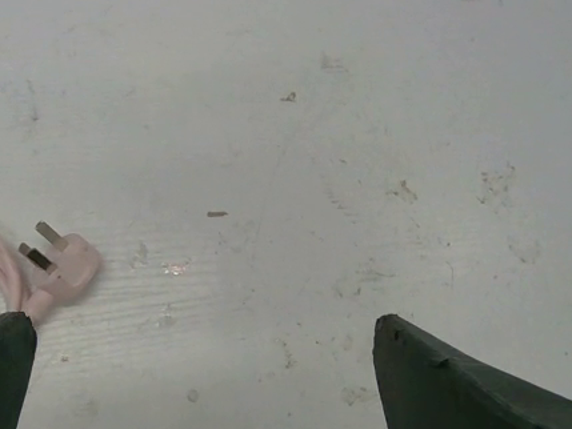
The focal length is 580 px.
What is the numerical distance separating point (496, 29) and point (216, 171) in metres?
0.23

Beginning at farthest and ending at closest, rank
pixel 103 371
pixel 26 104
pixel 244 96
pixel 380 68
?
pixel 380 68 → pixel 244 96 → pixel 26 104 → pixel 103 371

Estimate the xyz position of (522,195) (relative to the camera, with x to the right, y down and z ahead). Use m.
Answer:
(0.158, -0.012, 0.412)

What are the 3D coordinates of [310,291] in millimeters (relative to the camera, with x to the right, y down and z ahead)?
(14, 48, 358)

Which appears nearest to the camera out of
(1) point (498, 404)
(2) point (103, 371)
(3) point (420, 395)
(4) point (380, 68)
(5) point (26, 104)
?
(1) point (498, 404)

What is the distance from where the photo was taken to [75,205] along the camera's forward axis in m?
0.33

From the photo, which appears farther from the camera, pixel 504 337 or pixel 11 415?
pixel 504 337

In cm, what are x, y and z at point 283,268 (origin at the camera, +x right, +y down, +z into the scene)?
(-0.2, 3.4, 35.7)

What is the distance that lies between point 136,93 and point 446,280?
0.23 meters

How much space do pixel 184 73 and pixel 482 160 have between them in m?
0.21

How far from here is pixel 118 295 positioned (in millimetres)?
328

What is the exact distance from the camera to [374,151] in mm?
391

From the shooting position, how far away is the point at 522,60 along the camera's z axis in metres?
0.44

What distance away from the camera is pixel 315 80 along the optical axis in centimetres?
39.3

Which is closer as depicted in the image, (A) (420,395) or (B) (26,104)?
(A) (420,395)

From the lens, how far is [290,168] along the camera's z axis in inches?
14.71

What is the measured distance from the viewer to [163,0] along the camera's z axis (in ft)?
1.24

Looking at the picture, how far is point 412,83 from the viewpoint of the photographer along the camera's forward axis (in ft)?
1.35

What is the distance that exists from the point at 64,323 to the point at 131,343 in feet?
0.13

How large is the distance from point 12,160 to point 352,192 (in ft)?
0.69

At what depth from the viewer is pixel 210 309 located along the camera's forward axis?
340 millimetres

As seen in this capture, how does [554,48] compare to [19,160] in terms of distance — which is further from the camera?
[554,48]

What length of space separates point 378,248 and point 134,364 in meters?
0.17
